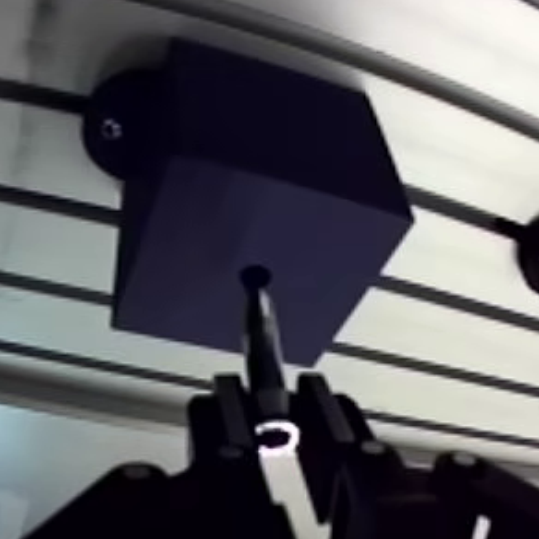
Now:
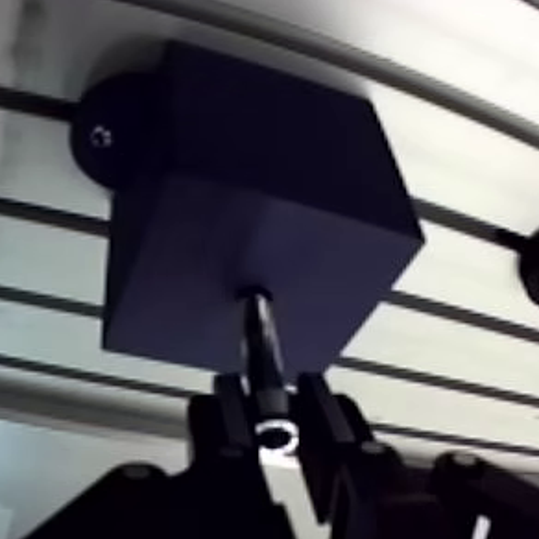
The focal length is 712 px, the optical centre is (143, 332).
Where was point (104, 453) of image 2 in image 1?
[117, 442]
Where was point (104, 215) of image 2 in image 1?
[114, 204]
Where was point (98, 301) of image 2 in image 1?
[109, 290]
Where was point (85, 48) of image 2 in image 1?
[95, 45]
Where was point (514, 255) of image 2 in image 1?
[512, 244]
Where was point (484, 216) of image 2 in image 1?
[482, 205]
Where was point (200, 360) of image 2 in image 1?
[207, 342]
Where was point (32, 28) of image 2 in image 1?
[45, 26]
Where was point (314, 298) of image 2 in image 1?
[311, 275]
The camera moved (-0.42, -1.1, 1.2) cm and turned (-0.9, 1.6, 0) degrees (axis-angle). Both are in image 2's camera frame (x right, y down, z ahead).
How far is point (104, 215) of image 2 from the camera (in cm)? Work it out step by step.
Match in image 1: (114, 204)
Lens distortion: small
Corrected for the turn = (114, 204) rotated by (0.9, -1.6, 0) degrees = (94, 192)
Shift in y = 192 − 215 = -23 px
Pixels from centre = 192 − 332 = -140 px
Depth = (focal length × move down − pixels from centre × move ahead) / shift = (712 × (-1.1) − (-140) × 1.2) / (-23) = (-783.2 − (-168)) / (-23) = -615.2 / (-23) = 26.7 cm
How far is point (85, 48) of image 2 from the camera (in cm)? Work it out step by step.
Match in image 1: (95, 45)
Lens distortion: too large to triangulate
Depth by eye ≈ 21.5 cm
